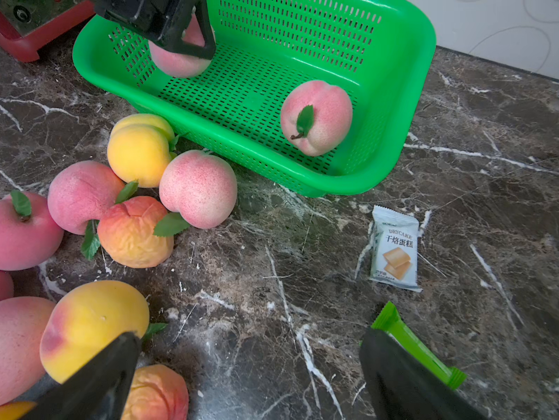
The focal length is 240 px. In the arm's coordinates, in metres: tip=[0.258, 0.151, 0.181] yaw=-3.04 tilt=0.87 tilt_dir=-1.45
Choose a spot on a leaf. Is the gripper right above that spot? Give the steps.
Leaf: at (130, 188)
Going straight down, the gripper lands at: (254, 326)
Offset right in the picture: about -0.130 m
Offset up in the picture: about 0.122 m
Picture right, in the arm's axes = (cos(yaw), sin(yaw)) = (cos(-3.04), sin(-3.04)) = (-0.995, -0.101)
Picture up, in the arm's axes = (-sin(yaw), cos(yaw)) = (0.101, -0.995)
Move = offset right * picture right + offset up * picture up = -0.130 * (-0.995, -0.101) + 0.122 * (0.101, -0.995) = (0.142, -0.108) m
Goal = tip + move = (0.258, 0.151) + (0.142, -0.108) = (0.400, 0.043) m
Distance to move = sqrt(0.142^2 + (-0.108)^2) = 0.178 m
Lined up (within 0.02 m)? 0.178 >= 0.02, so no
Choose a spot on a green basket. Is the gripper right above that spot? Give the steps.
Green basket: at (356, 44)
Going straight down, the gripper lands at: (254, 326)
Offset right in the picture: about 0.140 m
Offset up in the picture: about 0.335 m
Picture right, in the arm's axes = (cos(yaw), sin(yaw)) = (cos(-3.04), sin(-3.04)) = (-0.995, -0.101)
Picture up, in the arm's axes = (-sin(yaw), cos(yaw)) = (0.101, -0.995)
Move = offset right * picture right + offset up * picture up = 0.140 * (-0.995, -0.101) + 0.335 * (0.101, -0.995) = (-0.105, -0.347) m
Goal = tip + move = (0.258, 0.151) + (-0.105, -0.347) = (0.153, -0.196) m
Distance to move = sqrt((-0.105)^2 + (-0.347)^2) = 0.363 m
Lined up (within 0.02 m)? 0.363 >= 0.02, so no
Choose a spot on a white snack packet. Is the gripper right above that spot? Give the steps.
White snack packet: at (396, 226)
Going straight down, the gripper lands at: (254, 326)
Offset right in the picture: about 0.163 m
Offset up in the picture: about 0.100 m
Picture right, in the arm's axes = (cos(yaw), sin(yaw)) = (cos(-3.04), sin(-3.04)) = (-0.995, -0.101)
Picture up, in the arm's axes = (-sin(yaw), cos(yaw)) = (0.101, -0.995)
Move = offset right * picture right + offset up * picture up = 0.163 * (-0.995, -0.101) + 0.100 * (0.101, -0.995) = (-0.152, -0.116) m
Goal = tip + move = (0.258, 0.151) + (-0.152, -0.116) = (0.106, 0.035) m
Distance to move = sqrt((-0.152)^2 + (-0.116)^2) = 0.191 m
Lined up (within 0.02 m)? 0.191 >= 0.02, so no
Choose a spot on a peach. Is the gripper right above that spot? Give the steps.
Peach: at (328, 98)
Going straight down, the gripper lands at: (254, 326)
Offset right in the picture: about 0.078 m
Offset up in the picture: about 0.210 m
Picture right, in the arm's axes = (cos(yaw), sin(yaw)) = (cos(-3.04), sin(-3.04)) = (-0.995, -0.101)
Picture up, in the arm's axes = (-sin(yaw), cos(yaw)) = (0.101, -0.995)
Move = offset right * picture right + offset up * picture up = 0.078 * (-0.995, -0.101) + 0.210 * (0.101, -0.995) = (-0.056, -0.217) m
Goal = tip + move = (0.258, 0.151) + (-0.056, -0.217) = (0.202, -0.066) m
Distance to move = sqrt((-0.056)^2 + (-0.217)^2) = 0.224 m
Lined up (within 0.02 m)? 0.224 >= 0.02, so no
